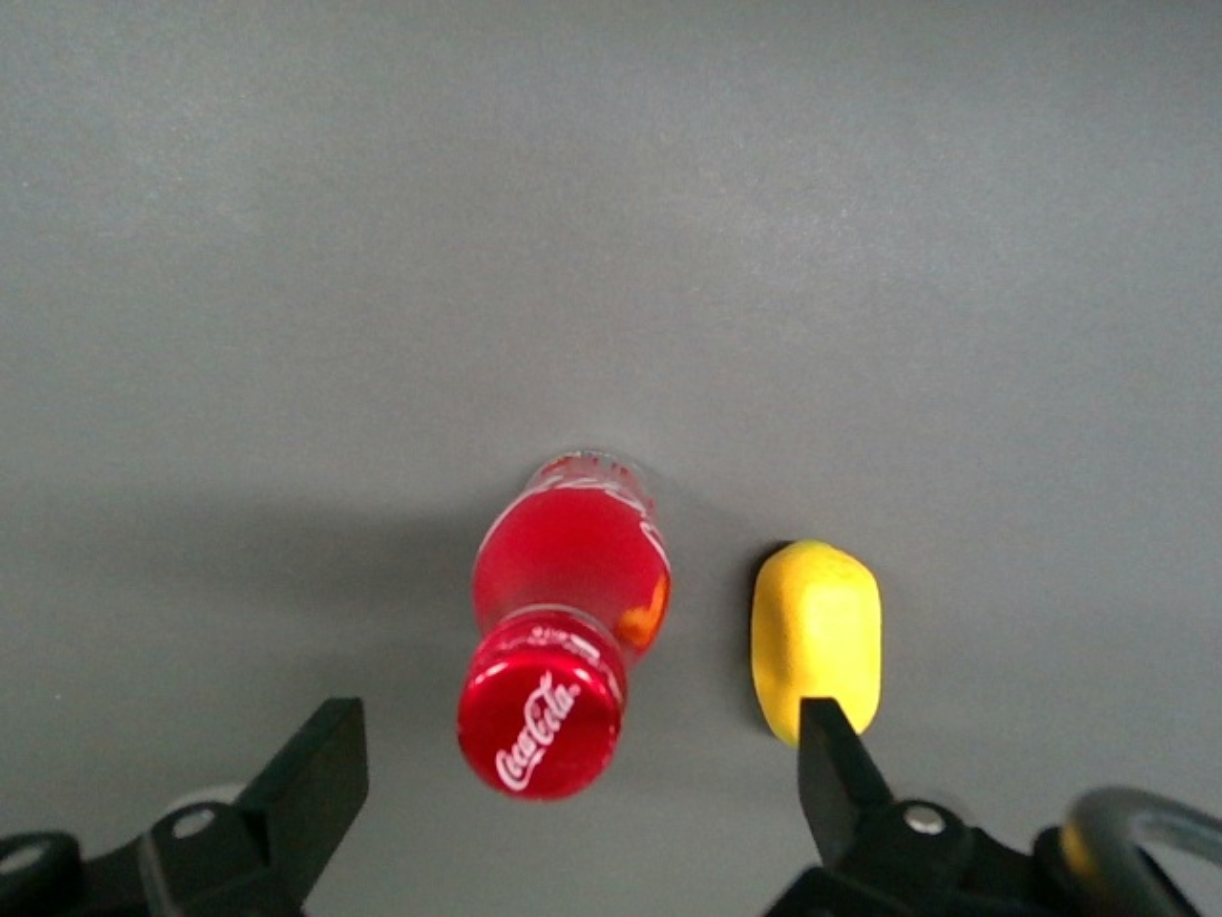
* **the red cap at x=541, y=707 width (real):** 2.5 centimetres
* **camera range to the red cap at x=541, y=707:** 11.6 centimetres
